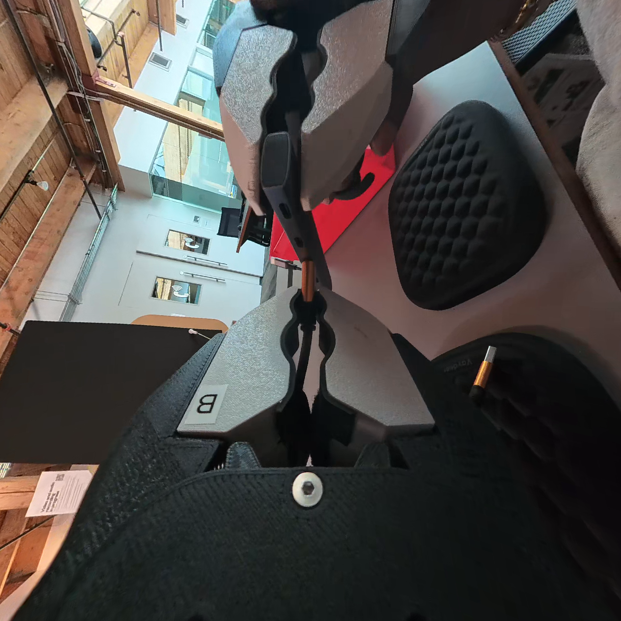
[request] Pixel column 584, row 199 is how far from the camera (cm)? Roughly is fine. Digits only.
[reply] 16
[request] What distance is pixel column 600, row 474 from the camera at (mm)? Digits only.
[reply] 115
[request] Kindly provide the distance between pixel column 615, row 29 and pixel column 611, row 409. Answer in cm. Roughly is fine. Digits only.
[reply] 16
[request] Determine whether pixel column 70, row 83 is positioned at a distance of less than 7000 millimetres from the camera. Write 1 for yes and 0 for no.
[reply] 1
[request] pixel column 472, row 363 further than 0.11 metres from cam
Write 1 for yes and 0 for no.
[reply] 1
